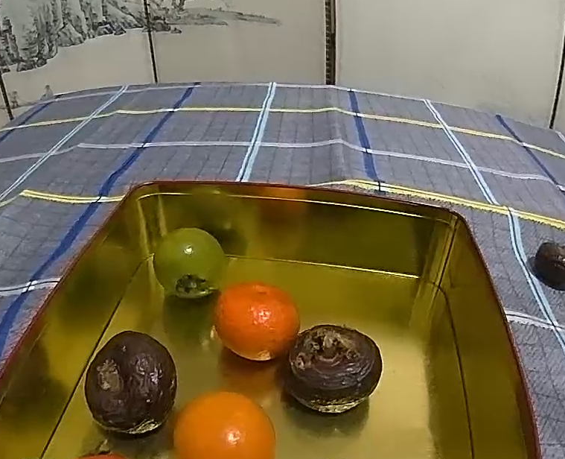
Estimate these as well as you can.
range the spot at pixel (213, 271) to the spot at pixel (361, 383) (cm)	9.3
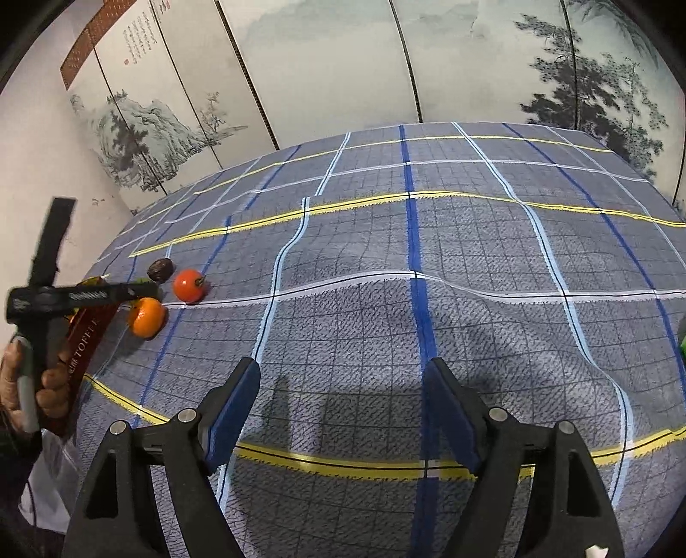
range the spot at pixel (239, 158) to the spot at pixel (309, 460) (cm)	116.8
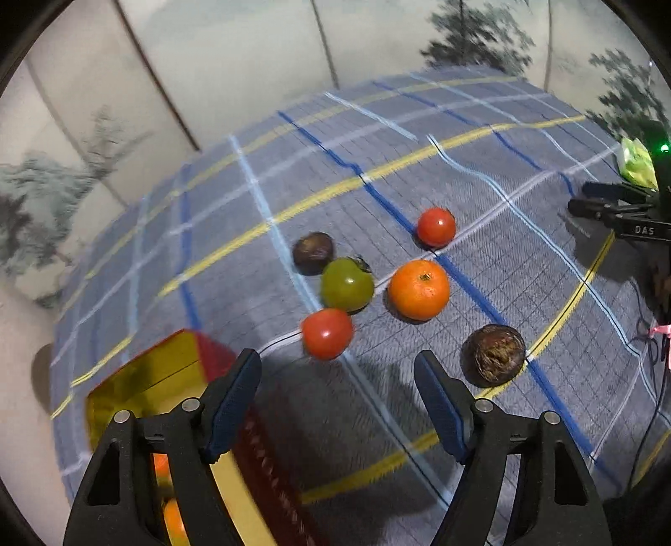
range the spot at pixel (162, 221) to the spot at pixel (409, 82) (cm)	53.2
